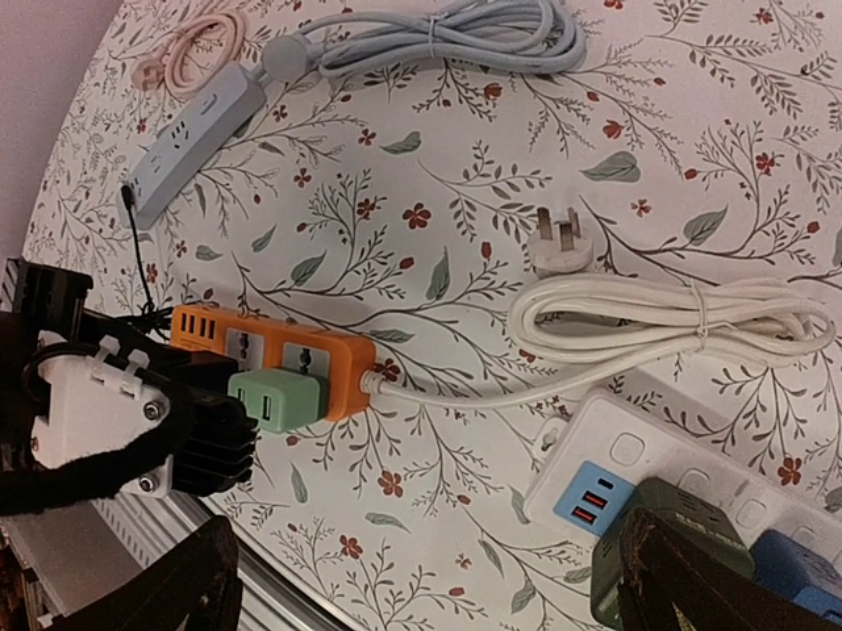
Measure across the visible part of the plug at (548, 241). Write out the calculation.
Actual size ≈ 3.1 cm
Edges: (526, 245), (586, 235)
Size in pixels = √((586 - 526)² + (245 - 235)²) = 61 px
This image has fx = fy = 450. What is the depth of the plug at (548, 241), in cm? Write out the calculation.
Depth = focal length · actual size / size in pixels = 450 · 3.1 / 61 = 22.9 cm
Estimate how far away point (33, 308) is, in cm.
14.0
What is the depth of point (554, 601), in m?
0.236
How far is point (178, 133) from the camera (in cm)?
31.0
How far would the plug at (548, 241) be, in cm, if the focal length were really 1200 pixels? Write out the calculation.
Depth = focal length · actual size / size in pixels = 1200 · 3.1 / 61 = 61.0 cm
